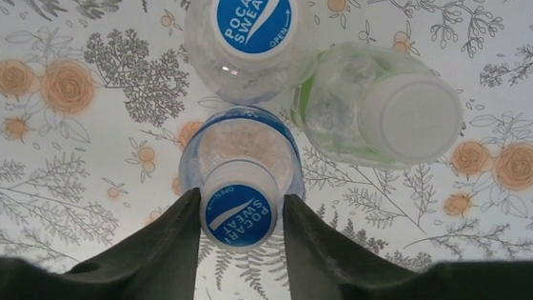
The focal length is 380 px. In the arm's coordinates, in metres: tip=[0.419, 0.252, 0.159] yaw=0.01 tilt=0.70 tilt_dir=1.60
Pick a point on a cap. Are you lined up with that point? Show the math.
Cap: pixel (237, 215)
Spot straight below the gripper: (242, 199)
Gap right in the picture ≈ -0.001 m
Gap up in the picture ≈ -0.002 m
Picture right, in the arm's axes = (cos(yaw), sin(yaw)) = (cos(0.01), sin(0.01)) = (1.000, 0.010)
Picture up, in the arm's axes = (-sin(yaw), cos(yaw)) = (-0.010, 1.000)
Move = gap right × picture right + gap up × picture up = -0.001 × (1.000, 0.010) + (-0.002) × (-0.010, 1.000) = (-0.001, -0.002) m
Target = tip + move = (0.419, 0.252) + (-0.001, -0.002) = (0.418, 0.250) m
Distance to move = √((-0.001)² + (-0.002)²) = 0.002 m
Lined up (within 0.02 m)? 0.002 < 0.02, so yes
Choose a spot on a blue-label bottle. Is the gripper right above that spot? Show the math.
Blue-label bottle: pixel (240, 146)
Spot straight below the gripper: (242, 199)
Gap right in the picture ≈ -0.002 m
Gap up in the picture ≈ 0.018 m
Picture right, in the arm's axes = (cos(yaw), sin(yaw)) = (cos(0.01), sin(0.01)) = (1.000, 0.010)
Picture up, in the arm's axes = (-sin(yaw), cos(yaw)) = (-0.010, 1.000)
Move = gap right × picture right + gap up × picture up = -0.002 × (1.000, 0.010) + 0.018 × (-0.010, 1.000) = (-0.002, 0.018) m
Target = tip + move = (0.419, 0.252) + (-0.002, 0.018) = (0.417, 0.270) m
Distance to move = √((-0.002)² + 0.018²) = 0.018 m
Lined up (within 0.02 m)? 0.018 < 0.02, so yes
